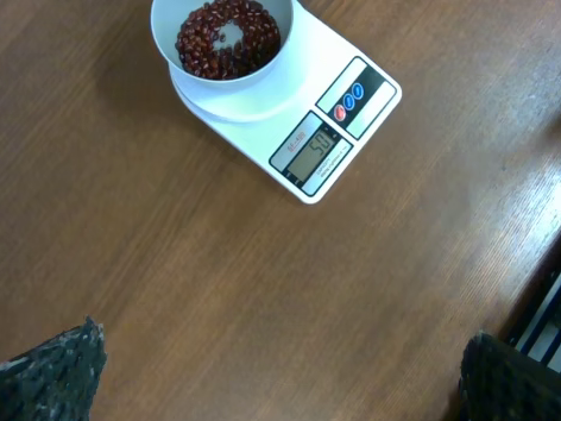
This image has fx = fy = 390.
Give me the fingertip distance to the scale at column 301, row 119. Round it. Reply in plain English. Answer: Measured from the fingertips, the scale is 12 inches away.
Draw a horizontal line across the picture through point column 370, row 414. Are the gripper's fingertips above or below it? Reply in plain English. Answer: The gripper's fingertips appear above point column 370, row 414 in the picture.
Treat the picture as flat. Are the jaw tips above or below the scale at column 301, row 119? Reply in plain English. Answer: In the picture, the jaw tips are below the scale at column 301, row 119.
